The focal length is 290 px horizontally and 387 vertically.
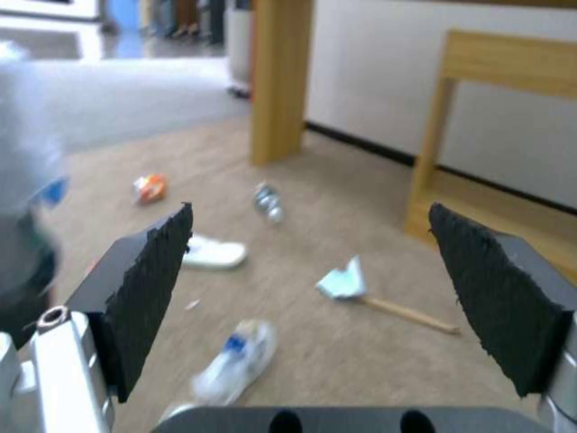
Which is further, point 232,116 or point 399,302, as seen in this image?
point 232,116

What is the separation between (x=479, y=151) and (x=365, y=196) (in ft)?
1.957

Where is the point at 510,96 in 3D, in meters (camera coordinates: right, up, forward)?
(0.955, 0.392, 1.222)

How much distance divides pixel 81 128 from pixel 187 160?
0.670m

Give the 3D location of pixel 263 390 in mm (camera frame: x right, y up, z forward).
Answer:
(-47, -236, 520)

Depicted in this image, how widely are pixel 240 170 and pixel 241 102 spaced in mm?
1204

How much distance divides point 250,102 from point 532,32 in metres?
1.767

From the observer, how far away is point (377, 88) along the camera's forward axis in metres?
1.548

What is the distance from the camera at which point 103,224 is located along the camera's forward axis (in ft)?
2.834

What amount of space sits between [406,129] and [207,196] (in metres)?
1.060

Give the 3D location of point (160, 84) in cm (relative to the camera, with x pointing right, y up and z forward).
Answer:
(-114.0, 88.6, 253.3)

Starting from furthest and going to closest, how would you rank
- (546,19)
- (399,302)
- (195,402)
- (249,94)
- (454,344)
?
(249,94)
(546,19)
(399,302)
(454,344)
(195,402)

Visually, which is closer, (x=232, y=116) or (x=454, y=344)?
(x=454, y=344)

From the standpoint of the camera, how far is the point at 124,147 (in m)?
1.346

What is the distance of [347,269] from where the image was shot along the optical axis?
750mm

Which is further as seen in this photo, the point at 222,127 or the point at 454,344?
the point at 222,127

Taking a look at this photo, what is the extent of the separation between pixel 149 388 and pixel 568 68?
41.52 inches

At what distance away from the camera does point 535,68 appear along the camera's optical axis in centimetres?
71.1

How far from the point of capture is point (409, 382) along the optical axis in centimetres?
56.1

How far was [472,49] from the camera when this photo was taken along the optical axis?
0.778 m

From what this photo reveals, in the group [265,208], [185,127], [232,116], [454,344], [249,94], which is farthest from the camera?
[249,94]

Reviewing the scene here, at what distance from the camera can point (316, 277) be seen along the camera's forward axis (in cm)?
77.5

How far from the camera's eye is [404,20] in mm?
1411
